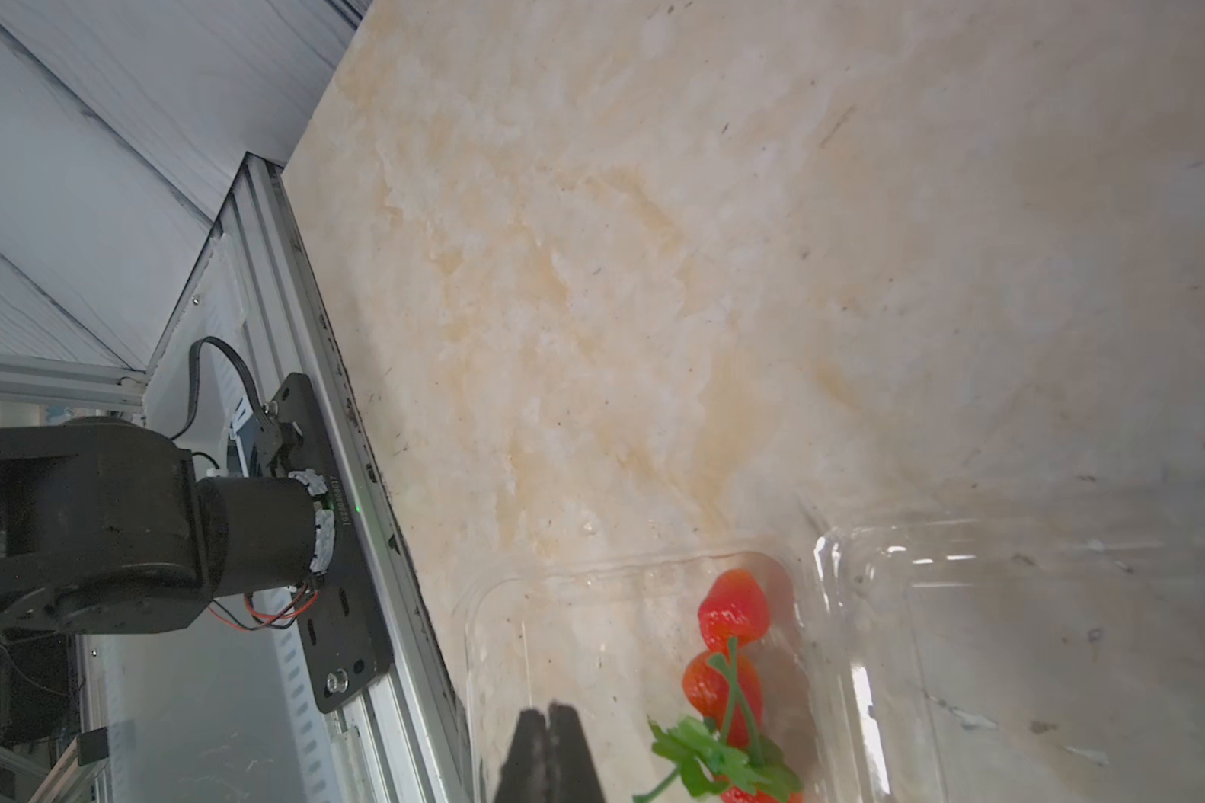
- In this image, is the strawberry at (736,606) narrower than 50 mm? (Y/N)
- Y
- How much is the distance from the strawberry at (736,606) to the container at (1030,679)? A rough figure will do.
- roughly 72 mm
